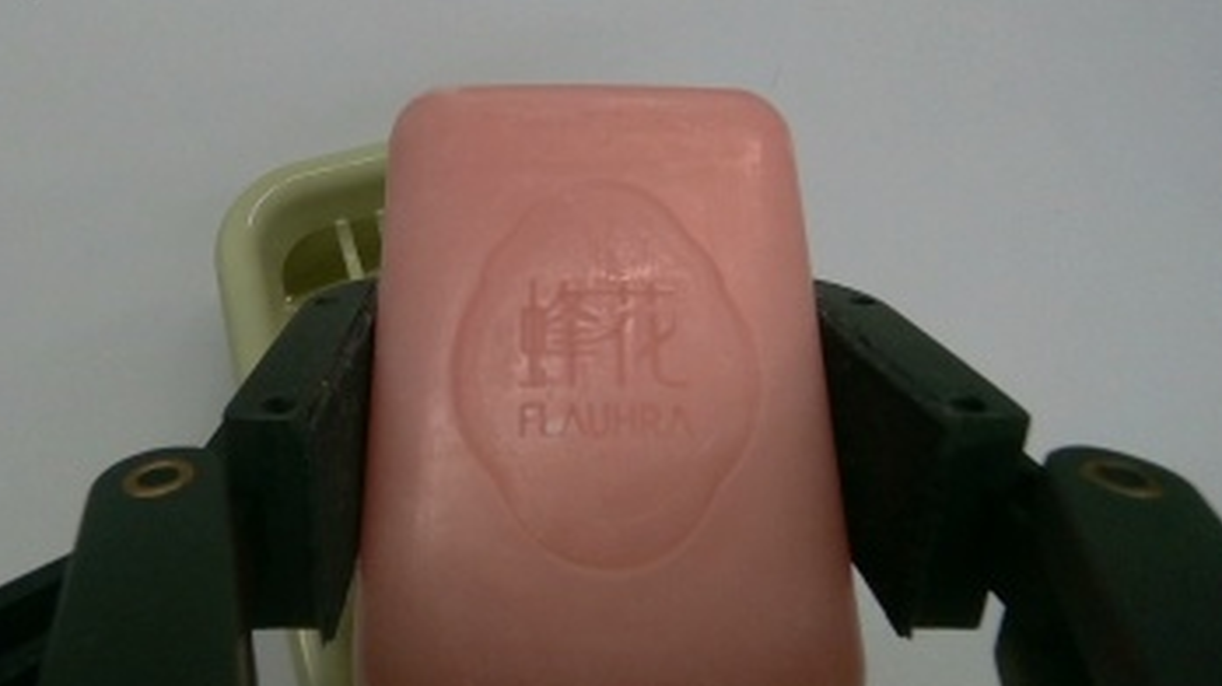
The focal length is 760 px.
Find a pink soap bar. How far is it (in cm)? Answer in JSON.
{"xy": [603, 554], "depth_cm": 7.0}
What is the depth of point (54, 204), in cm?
18.7
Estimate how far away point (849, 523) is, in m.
0.081
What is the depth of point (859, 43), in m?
0.223
